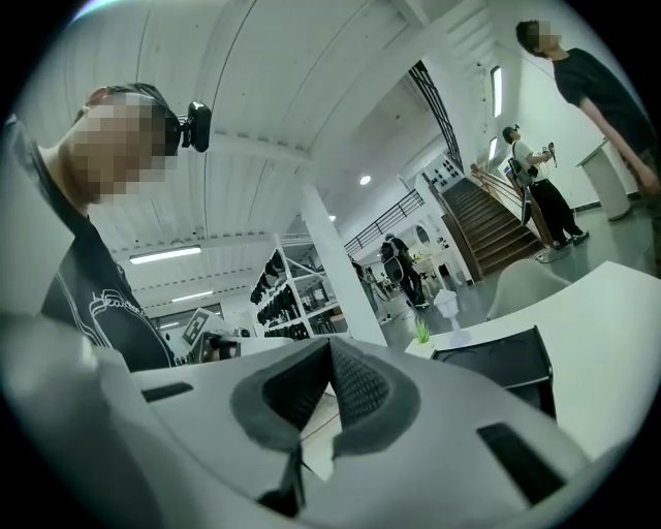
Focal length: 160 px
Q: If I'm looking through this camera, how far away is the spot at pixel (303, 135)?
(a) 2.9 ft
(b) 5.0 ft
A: b
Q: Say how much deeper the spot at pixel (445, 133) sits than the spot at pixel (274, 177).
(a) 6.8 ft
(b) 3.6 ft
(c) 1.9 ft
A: b
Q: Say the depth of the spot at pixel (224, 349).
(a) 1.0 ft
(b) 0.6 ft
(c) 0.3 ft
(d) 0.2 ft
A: b
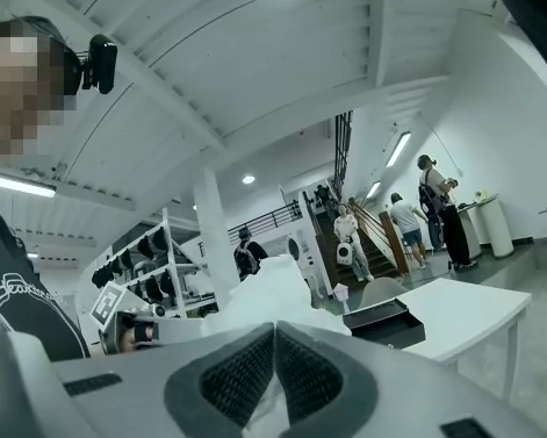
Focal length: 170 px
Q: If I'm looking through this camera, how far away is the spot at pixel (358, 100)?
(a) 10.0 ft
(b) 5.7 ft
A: b
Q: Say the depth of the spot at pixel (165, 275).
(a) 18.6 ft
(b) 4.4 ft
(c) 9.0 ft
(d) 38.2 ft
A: b
